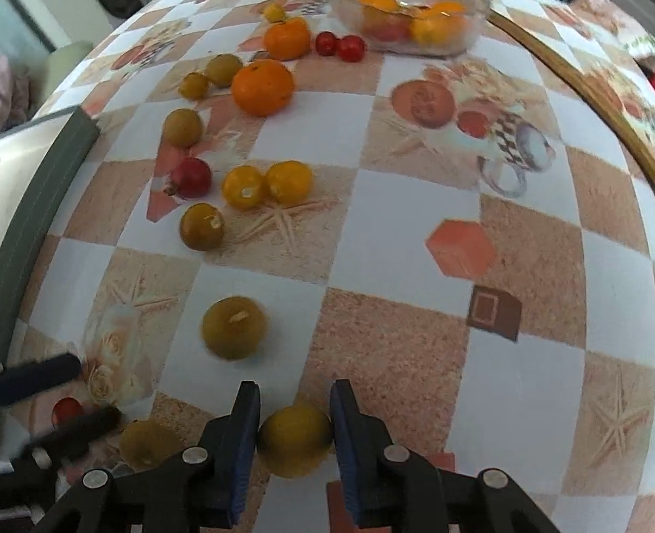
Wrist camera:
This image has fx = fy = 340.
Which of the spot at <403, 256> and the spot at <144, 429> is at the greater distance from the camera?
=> the spot at <403, 256>
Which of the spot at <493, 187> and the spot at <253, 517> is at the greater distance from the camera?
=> the spot at <493, 187>
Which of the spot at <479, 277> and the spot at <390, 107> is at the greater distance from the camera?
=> the spot at <390, 107>
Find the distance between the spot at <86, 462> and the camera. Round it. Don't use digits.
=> twelve centimetres
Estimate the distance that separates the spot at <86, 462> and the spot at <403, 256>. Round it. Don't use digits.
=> nineteen centimetres
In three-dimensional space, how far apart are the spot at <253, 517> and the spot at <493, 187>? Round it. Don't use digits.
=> nineteen centimetres
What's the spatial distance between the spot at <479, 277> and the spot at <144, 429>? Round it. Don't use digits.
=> sixteen centimetres
